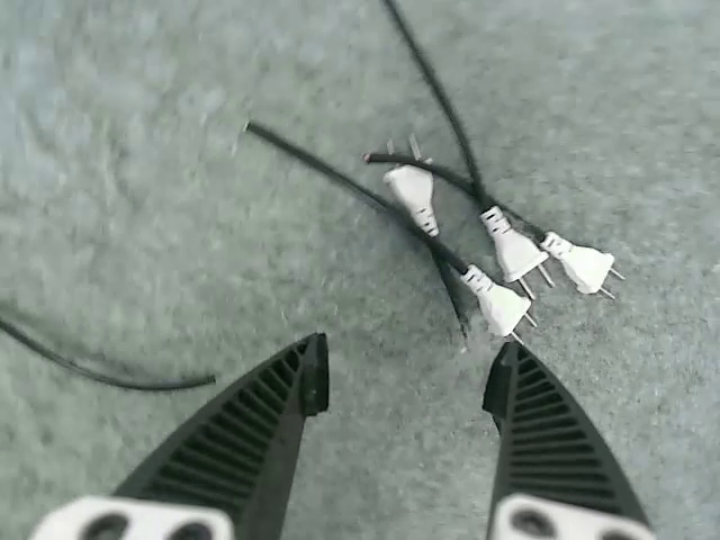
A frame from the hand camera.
(1) Say the depth of the spot at x=145, y=444.
Options: 93.5 centimetres | 46.4 centimetres | 188.4 centimetres | 23.0 centimetres
Solution: 23.0 centimetres
(2) I want to know how far the spot at x=81, y=145 is from the camera.
Options: 39.9 centimetres | 23.2 centimetres
Solution: 23.2 centimetres
(3) If I'm looking through this camera, how far away is the spot at x=74, y=119?
Options: 23.2 centimetres | 16.5 centimetres
Solution: 23.2 centimetres
(4) How far is the spot at x=532, y=404 from where the picture was taken?
Options: 5.3 centimetres | 10.5 centimetres
Solution: 10.5 centimetres
(5) Compute the depth of the spot at x=407, y=370 in camera coordinates.
Options: 57.6 centimetres | 26.2 centimetres | 5.4 centimetres | 11.9 centimetres
Solution: 26.2 centimetres
